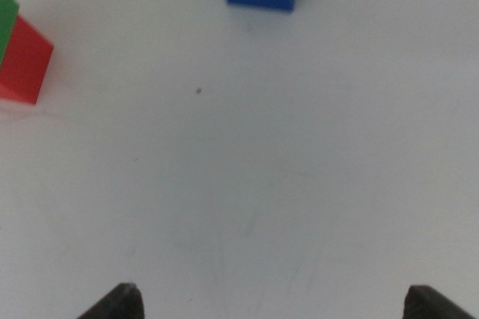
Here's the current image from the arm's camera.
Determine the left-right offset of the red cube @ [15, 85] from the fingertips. Left 17.2 centimeters.
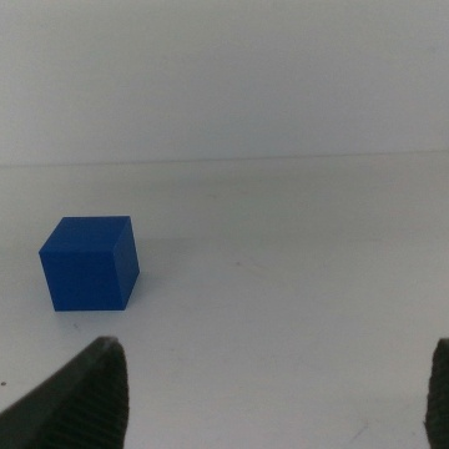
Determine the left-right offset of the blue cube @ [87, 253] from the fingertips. Left 11.9 centimeters.
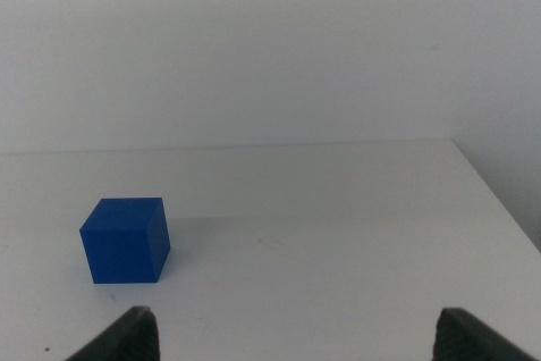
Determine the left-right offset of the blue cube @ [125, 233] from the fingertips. Left 11.7 centimeters.
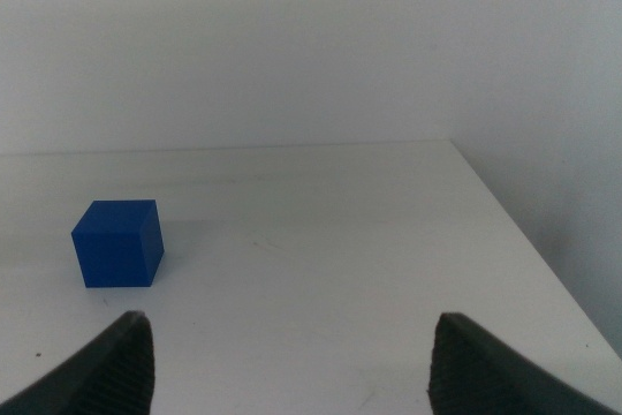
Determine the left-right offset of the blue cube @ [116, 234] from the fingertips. Left 11.8 centimeters.
